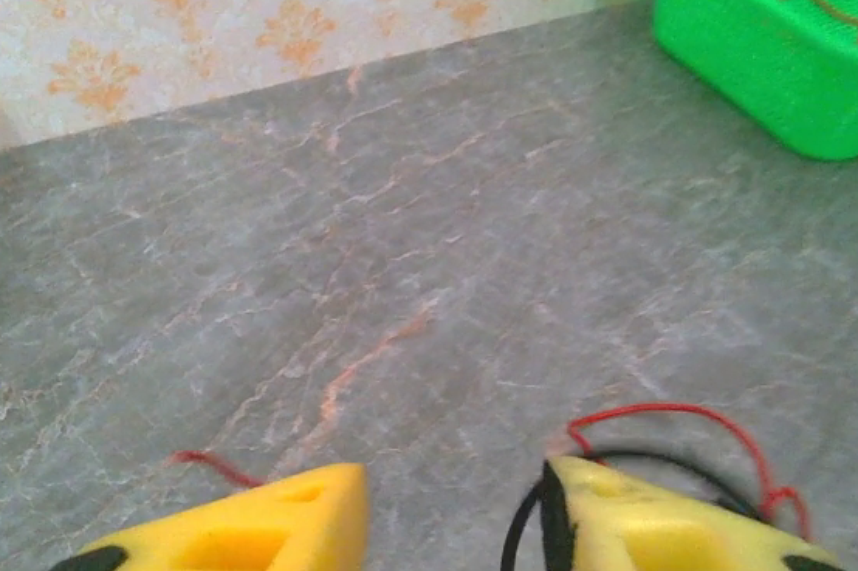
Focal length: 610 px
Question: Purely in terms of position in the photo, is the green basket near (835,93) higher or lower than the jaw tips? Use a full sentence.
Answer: In the photo, the green basket near (835,93) appears higher than the jaw tips.

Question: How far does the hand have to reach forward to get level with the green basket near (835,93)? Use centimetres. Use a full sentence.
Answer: The forward distance from the fingertips along the gripper's axis to the green basket near (835,93) is 30.1 cm.

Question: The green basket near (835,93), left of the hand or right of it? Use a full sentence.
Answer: Relative to the gripper, the green basket near (835,93) is on the right.

